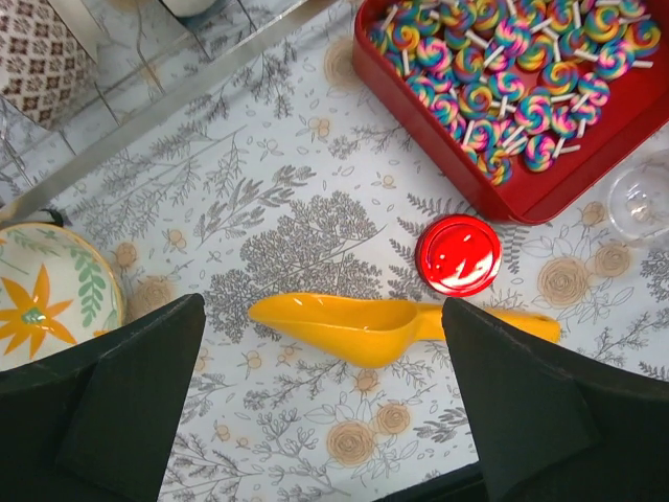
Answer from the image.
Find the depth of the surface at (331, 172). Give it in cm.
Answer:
32.0 centimetres
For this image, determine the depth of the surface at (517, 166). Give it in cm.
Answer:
31.3 centimetres
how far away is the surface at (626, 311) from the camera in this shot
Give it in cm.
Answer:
32.2 centimetres
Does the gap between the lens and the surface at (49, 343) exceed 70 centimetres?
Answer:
no
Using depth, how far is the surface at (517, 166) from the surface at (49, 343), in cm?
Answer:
39.5 centimetres
